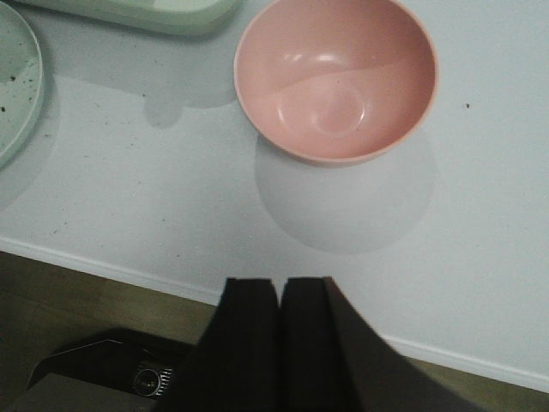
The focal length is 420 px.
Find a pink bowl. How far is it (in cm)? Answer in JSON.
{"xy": [336, 75], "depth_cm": 32.7}
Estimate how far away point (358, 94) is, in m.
0.323
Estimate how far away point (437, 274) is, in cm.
29.1
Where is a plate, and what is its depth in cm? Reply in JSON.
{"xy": [21, 69], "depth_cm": 34.7}
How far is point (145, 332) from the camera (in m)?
1.020
